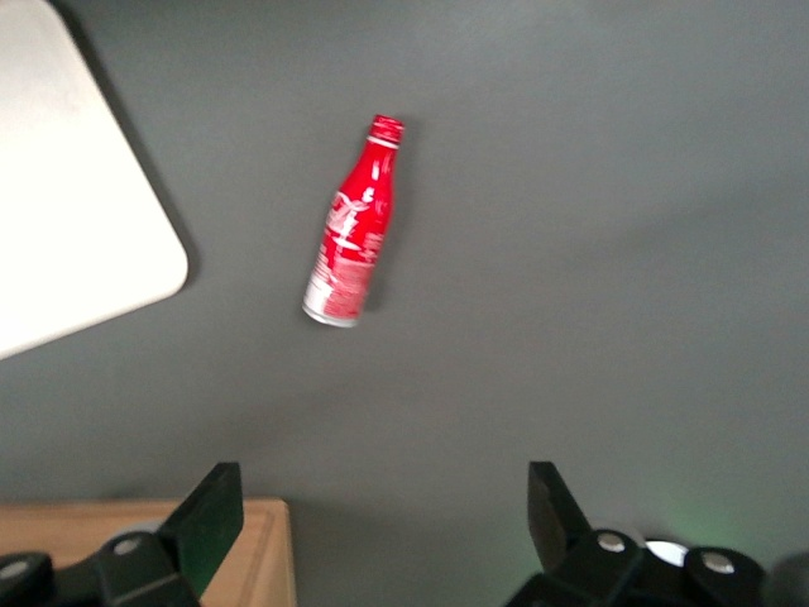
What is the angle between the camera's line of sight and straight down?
19°.
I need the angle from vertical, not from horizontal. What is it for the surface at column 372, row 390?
90°.
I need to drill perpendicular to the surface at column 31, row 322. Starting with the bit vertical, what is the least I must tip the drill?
0°.
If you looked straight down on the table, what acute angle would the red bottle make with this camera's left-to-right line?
71°.
